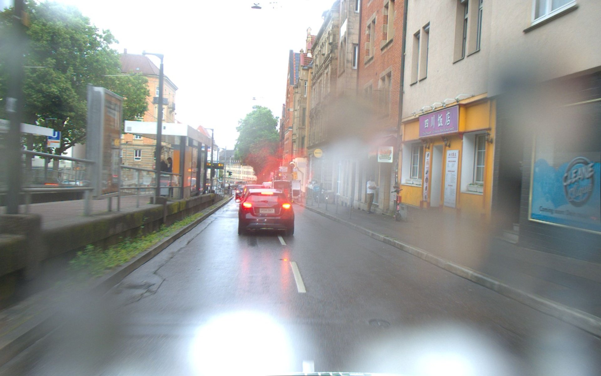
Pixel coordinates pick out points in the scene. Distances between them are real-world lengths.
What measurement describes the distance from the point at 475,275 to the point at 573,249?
273 cm

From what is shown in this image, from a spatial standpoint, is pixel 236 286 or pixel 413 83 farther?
pixel 413 83

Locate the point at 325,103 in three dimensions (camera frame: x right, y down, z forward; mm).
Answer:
(1801, -6970, 45334)

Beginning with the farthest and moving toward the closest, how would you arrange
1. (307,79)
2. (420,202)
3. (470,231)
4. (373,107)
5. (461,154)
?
(307,79)
(373,107)
(420,202)
(461,154)
(470,231)

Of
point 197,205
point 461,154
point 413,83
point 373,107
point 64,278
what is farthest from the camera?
point 373,107

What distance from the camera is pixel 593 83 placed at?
9.55 m

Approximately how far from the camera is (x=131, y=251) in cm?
990

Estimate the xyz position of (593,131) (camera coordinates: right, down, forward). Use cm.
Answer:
(671, -119, 1177)

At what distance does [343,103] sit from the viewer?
113 feet

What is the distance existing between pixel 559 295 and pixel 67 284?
6.58m

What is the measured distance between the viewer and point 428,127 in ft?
58.1

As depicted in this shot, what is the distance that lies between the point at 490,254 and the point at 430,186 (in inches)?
282

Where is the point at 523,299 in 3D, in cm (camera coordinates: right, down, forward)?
(305, 153, 706)

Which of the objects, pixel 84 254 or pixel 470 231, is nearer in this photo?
pixel 84 254

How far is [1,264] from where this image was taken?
5088mm

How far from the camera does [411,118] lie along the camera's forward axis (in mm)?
20576

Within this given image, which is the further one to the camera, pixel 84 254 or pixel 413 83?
pixel 413 83

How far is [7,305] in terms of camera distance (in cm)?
534

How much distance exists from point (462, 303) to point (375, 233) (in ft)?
27.7

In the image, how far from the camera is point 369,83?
94.7 ft

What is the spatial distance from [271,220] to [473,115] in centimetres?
659

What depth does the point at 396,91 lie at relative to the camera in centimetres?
2318

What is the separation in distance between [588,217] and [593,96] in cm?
219
